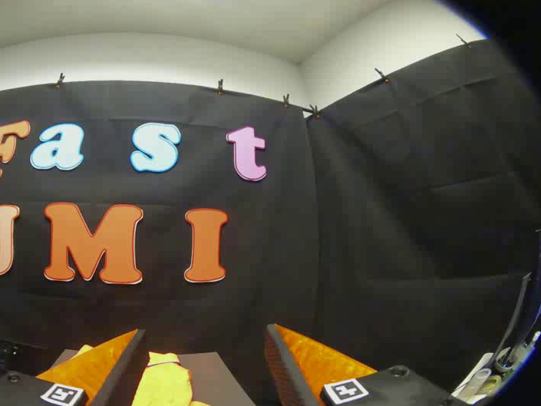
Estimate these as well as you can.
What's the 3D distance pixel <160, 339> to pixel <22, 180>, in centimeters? 93.9 cm
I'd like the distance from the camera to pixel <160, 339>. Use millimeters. 755 mm
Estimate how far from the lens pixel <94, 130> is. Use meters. 0.864 m
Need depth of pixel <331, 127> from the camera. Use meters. 1.356 m
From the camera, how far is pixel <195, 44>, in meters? 1.539 m
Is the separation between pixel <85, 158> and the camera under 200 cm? yes
